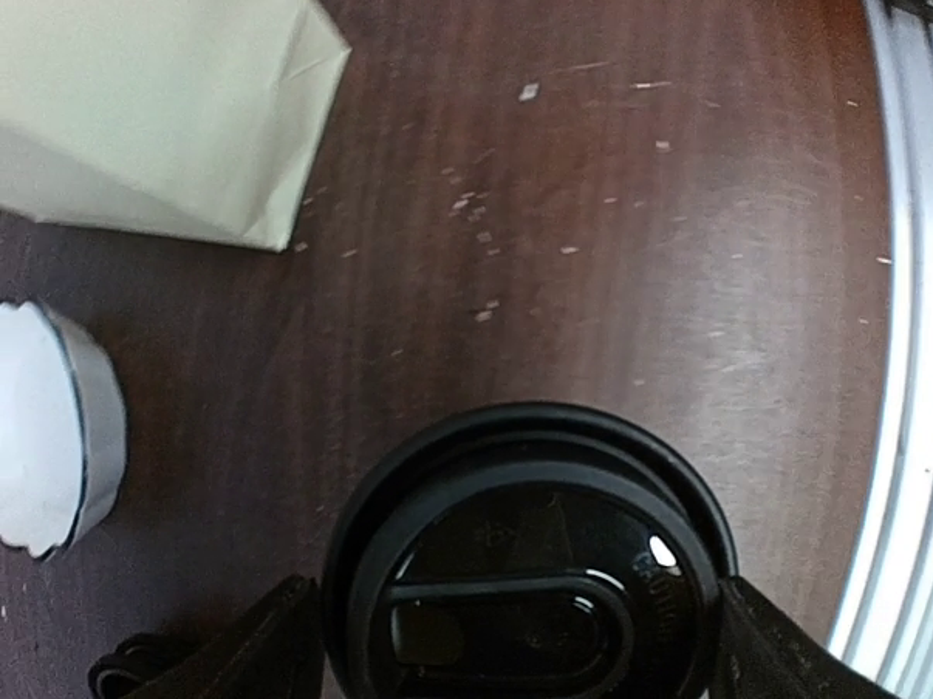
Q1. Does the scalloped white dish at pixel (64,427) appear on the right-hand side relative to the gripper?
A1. nope

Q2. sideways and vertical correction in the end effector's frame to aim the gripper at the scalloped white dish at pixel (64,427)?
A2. left 20.9 cm and down 2.3 cm

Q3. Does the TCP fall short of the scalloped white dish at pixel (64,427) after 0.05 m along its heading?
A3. yep

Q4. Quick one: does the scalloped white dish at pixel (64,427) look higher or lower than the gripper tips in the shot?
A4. higher

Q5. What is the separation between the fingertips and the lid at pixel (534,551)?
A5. around 1.7 cm

